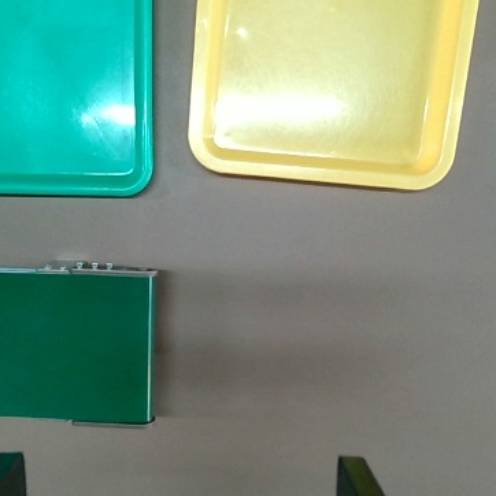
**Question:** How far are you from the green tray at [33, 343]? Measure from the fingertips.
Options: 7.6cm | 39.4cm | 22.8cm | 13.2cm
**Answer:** 39.4cm

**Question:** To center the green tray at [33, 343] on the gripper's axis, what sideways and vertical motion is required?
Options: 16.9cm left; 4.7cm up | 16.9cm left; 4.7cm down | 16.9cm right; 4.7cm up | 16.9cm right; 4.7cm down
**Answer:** 16.9cm left; 4.7cm down

